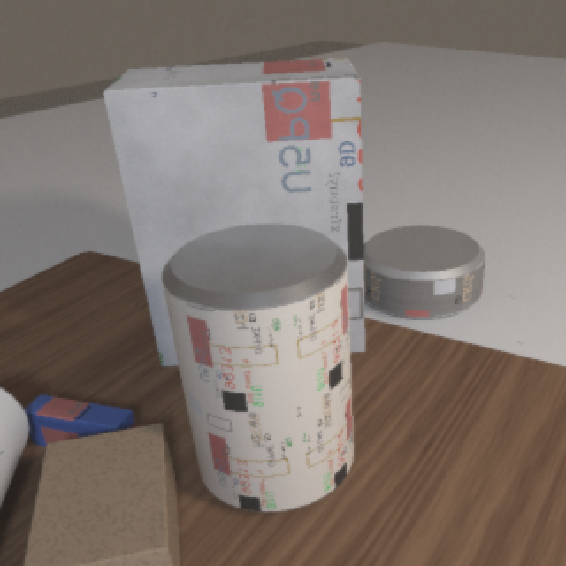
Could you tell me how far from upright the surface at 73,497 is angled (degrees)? about 90 degrees
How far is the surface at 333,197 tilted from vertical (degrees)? about 0 degrees
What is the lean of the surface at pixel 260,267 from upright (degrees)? about 90 degrees
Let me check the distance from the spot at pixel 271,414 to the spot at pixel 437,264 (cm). about 20.3 cm
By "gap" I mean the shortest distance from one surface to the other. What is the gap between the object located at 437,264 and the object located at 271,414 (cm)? about 11.3 cm
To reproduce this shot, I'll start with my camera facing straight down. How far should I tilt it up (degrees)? about 64 degrees
